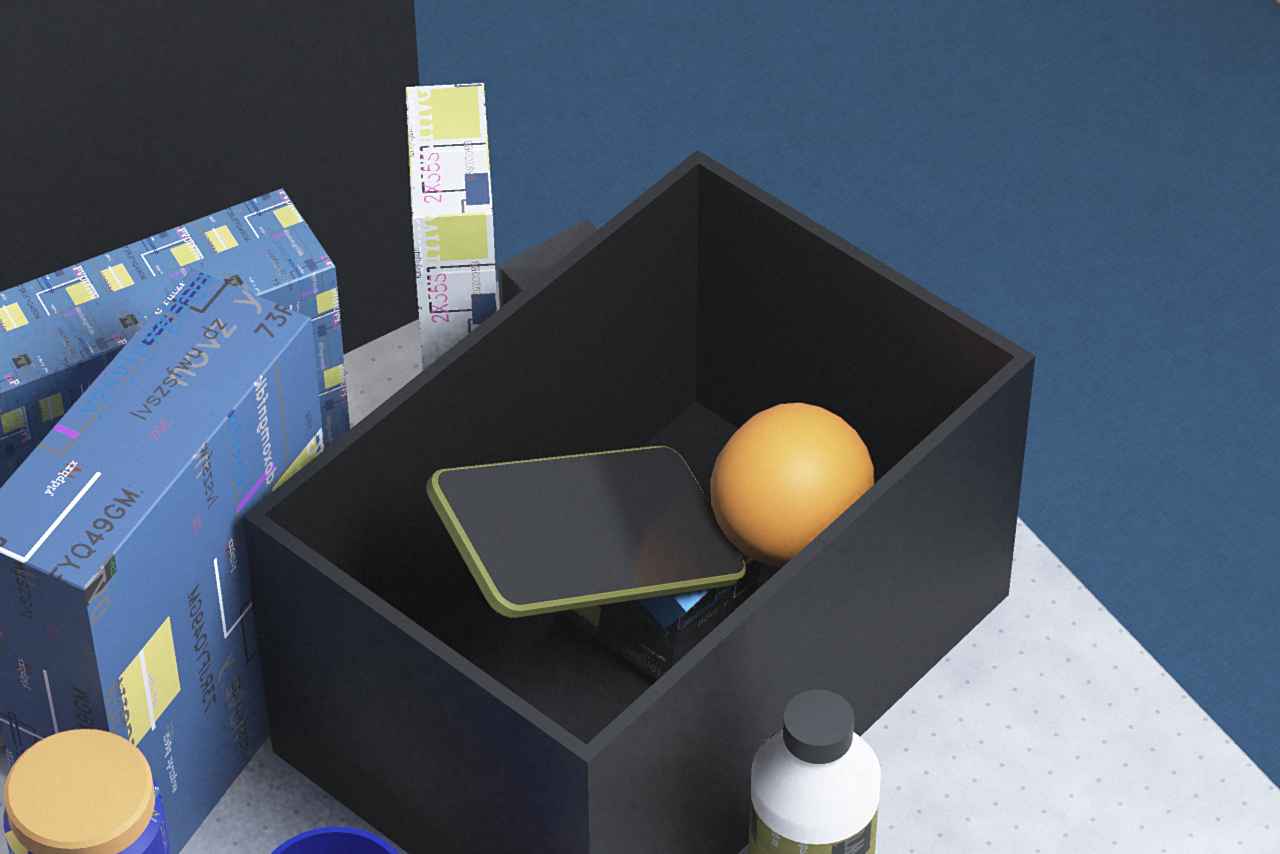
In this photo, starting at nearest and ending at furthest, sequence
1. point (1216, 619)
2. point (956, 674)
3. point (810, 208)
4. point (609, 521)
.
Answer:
point (609, 521) < point (956, 674) < point (1216, 619) < point (810, 208)

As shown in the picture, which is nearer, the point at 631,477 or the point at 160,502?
the point at 160,502

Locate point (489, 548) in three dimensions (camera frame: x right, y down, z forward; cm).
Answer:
(-6.5, 5.2, 161.8)

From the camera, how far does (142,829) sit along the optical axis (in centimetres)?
156.2

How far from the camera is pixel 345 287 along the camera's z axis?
7.886 feet

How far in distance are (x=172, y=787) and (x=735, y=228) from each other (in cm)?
37.2

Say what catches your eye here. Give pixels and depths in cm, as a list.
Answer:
- box [450,213]: 173.0 cm
- bottle [814,783]: 160.7 cm

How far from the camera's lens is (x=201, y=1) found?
216.5cm

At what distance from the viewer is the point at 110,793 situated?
1.56 m

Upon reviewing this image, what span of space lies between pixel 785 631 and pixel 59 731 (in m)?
0.32

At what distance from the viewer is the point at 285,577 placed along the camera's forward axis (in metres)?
1.63

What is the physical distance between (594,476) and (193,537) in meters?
0.19

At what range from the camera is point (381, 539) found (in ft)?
5.63

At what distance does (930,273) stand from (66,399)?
163.7 cm

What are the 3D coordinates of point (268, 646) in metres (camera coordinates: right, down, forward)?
(-0.166, 0.098, 1.687)

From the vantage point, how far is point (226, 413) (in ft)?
5.22

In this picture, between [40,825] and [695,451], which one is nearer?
[40,825]

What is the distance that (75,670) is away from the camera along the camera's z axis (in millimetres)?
1579
